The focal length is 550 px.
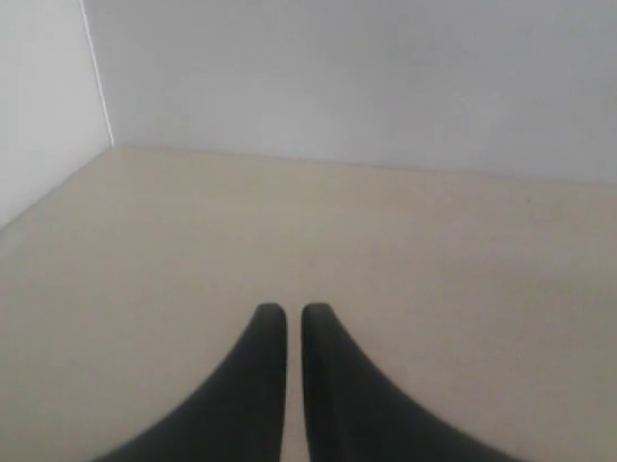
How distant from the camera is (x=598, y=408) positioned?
1.256ft

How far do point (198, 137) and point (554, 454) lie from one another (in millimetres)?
521

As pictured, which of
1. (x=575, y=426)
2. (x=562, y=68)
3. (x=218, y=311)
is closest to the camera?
(x=575, y=426)

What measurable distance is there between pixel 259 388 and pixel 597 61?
574mm

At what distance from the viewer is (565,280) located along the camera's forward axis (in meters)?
0.502

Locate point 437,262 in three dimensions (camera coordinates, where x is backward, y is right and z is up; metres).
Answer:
(-0.520, 0.120, -0.029)

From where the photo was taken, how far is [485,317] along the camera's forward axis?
45.6cm

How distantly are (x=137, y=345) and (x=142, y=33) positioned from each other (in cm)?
38.7

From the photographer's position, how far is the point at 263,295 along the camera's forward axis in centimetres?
47.2

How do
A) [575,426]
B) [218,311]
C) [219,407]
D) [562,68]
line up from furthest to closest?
[562,68] → [218,311] → [575,426] → [219,407]

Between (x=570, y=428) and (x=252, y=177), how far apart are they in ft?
1.369

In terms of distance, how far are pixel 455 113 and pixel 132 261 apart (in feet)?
1.214

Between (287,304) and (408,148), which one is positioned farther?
(408,148)

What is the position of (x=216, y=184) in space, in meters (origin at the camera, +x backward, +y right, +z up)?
(-0.641, -0.107, 0.054)

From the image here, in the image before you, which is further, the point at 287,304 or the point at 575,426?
the point at 287,304

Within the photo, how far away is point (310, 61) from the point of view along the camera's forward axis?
611 millimetres

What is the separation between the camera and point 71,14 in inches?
23.98

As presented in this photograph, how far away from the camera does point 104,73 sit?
678 mm

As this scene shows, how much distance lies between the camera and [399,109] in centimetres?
61.8

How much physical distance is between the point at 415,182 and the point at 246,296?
11.03 inches

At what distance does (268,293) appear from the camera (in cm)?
47.6

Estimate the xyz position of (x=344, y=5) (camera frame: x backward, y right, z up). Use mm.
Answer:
(-564, 36, 230)

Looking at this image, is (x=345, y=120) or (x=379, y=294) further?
(x=345, y=120)
